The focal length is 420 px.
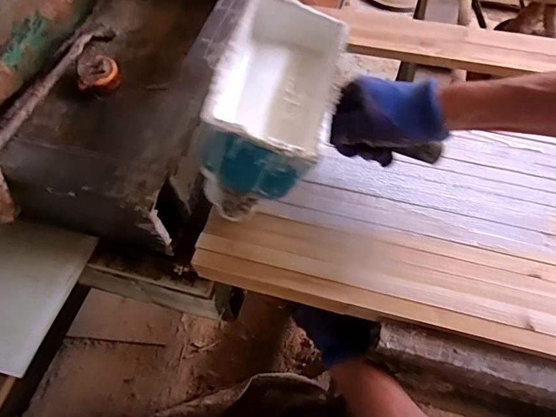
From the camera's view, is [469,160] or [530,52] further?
[530,52]

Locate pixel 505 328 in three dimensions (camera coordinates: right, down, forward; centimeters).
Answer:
(22.3, 11.7, 39.5)

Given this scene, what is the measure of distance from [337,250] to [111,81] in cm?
40.9

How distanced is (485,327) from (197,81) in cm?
40.2

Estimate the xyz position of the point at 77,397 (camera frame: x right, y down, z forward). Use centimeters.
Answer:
(-57.9, 54.9, 123.9)

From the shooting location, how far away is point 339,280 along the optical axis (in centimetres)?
42.8

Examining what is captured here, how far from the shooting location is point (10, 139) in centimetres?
44.3

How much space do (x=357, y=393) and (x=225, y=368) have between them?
89.3 centimetres

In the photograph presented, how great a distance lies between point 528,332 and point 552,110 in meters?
0.212

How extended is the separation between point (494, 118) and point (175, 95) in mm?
324

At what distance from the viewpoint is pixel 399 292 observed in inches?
16.44

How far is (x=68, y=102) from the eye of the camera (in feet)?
1.970

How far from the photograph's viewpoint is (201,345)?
1268 mm

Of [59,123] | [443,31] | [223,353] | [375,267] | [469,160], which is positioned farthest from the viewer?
[223,353]

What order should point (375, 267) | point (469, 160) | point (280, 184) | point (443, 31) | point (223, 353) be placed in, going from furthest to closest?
point (223, 353), point (443, 31), point (469, 160), point (375, 267), point (280, 184)

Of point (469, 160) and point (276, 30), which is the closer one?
point (276, 30)

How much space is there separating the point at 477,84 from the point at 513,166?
19.0 centimetres

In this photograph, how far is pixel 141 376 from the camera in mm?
1238

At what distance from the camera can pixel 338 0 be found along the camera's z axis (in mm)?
771

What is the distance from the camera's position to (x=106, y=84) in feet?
1.981

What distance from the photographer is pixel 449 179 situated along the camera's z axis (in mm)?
480

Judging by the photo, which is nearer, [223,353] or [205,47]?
[205,47]

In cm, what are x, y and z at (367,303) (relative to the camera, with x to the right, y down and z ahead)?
(9.1, 9.6, 41.6)
